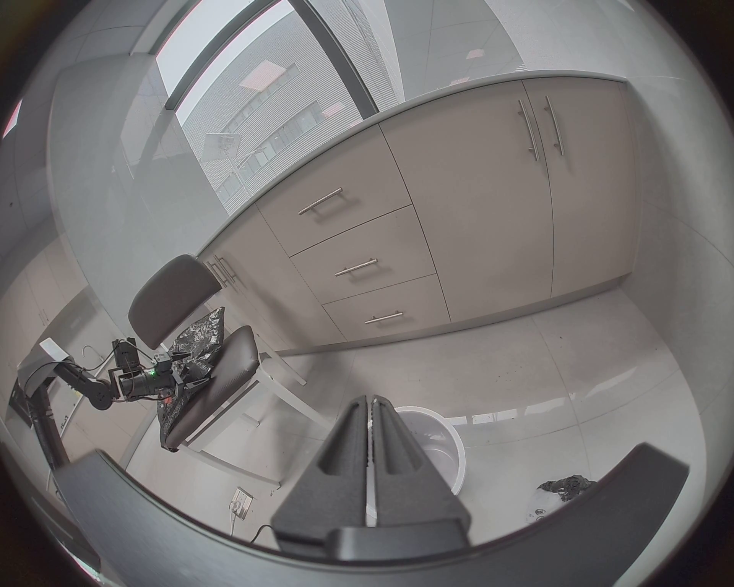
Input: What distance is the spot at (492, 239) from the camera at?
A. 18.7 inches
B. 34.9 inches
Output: A.
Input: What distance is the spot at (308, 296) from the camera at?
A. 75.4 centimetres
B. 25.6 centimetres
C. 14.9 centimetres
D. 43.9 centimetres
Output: A.
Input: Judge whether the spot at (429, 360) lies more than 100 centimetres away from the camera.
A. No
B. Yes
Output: A.
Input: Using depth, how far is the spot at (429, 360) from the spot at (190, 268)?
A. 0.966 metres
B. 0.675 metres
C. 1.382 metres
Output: A.
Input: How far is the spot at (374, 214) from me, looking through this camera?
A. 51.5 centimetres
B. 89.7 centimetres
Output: A.
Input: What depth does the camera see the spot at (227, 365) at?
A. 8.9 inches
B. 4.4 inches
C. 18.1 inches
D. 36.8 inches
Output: C.
